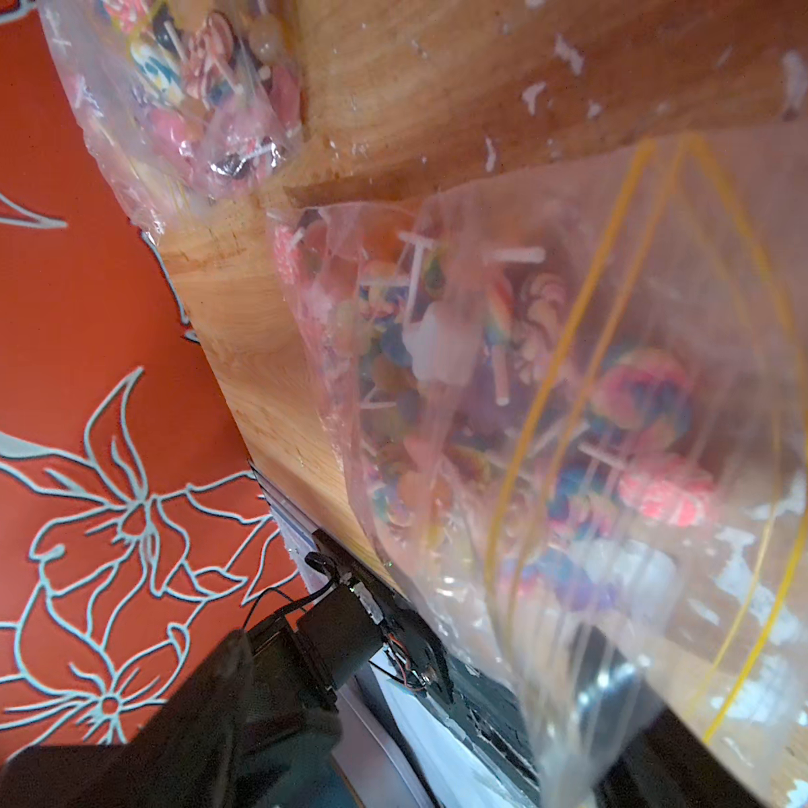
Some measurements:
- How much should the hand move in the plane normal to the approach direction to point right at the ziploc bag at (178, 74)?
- Left: 94 mm, up: 113 mm.
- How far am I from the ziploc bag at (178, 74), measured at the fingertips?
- 209 mm.
